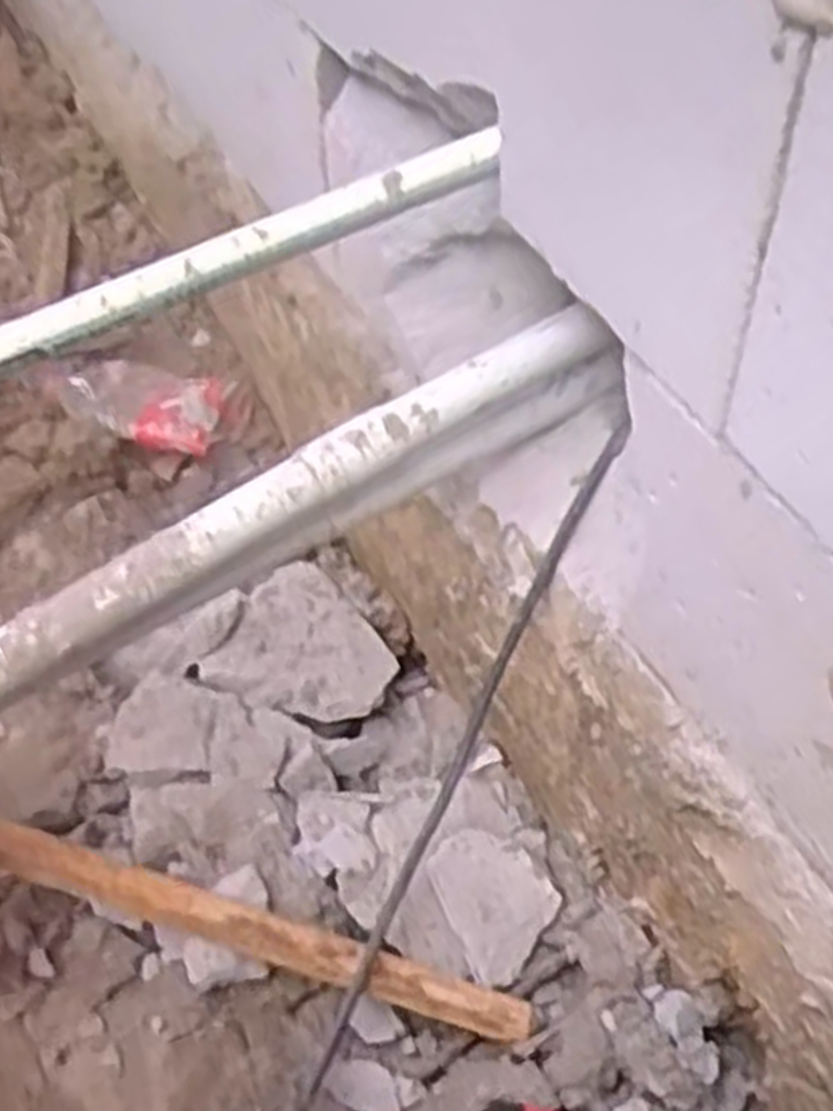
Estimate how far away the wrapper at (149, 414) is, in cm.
115.9
